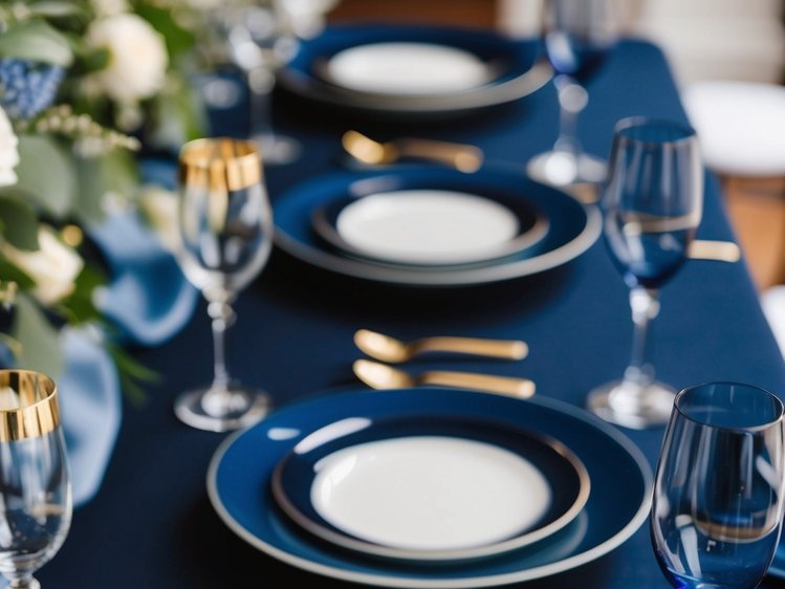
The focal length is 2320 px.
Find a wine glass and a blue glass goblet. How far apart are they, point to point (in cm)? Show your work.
Wine glass: at (16, 531), depth ≈ 121.6 cm
Blue glass goblet: at (648, 248), depth ≈ 158.0 cm
Offset across the image ≈ 42.6 cm
Depth offset = 158.0 - 121.6 = 36.4 cm
Straight-line distance = √(offset across the image² + depth offset²) = √(42.6² + 36.4²) = 56.0 cm
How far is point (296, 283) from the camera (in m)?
1.866
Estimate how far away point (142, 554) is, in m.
1.444
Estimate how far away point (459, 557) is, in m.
1.361
